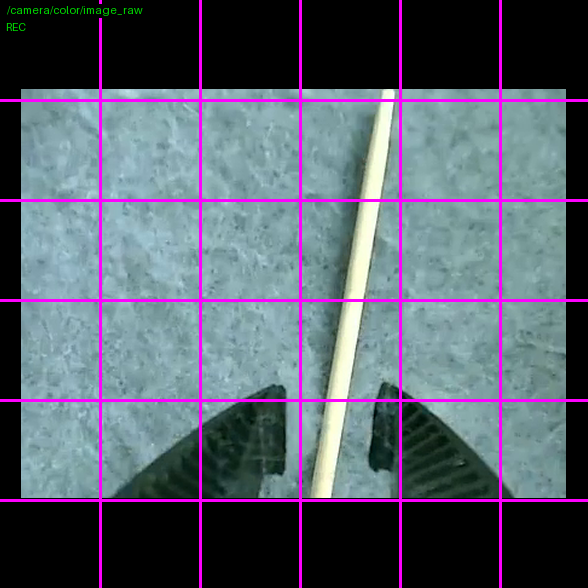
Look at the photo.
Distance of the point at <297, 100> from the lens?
16.7 centimetres
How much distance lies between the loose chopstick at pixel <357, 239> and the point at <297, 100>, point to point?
4.7 centimetres
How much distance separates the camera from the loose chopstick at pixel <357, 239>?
15.8 centimetres
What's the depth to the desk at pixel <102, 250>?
16.4 centimetres
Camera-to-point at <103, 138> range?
16.6 centimetres
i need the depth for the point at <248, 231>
16.4 centimetres
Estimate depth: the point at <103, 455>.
15.6 centimetres
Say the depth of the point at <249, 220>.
16.4 centimetres
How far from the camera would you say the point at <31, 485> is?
15.6 centimetres
